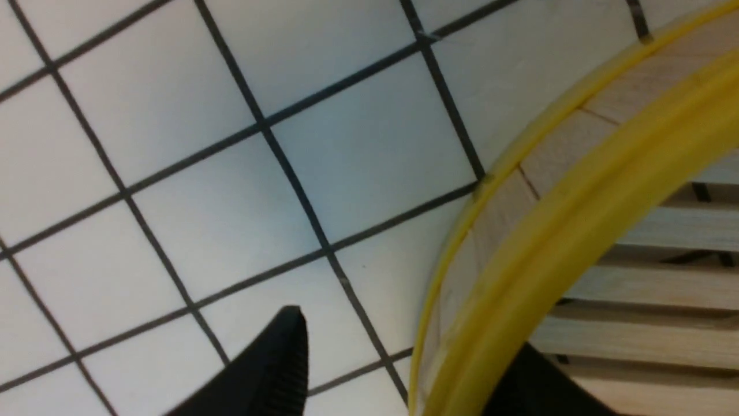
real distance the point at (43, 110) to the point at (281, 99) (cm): 6
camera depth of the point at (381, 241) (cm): 14
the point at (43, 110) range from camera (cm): 14
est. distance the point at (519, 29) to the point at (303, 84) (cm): 5
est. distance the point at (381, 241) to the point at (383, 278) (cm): 1
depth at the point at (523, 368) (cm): 9
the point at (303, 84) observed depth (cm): 13
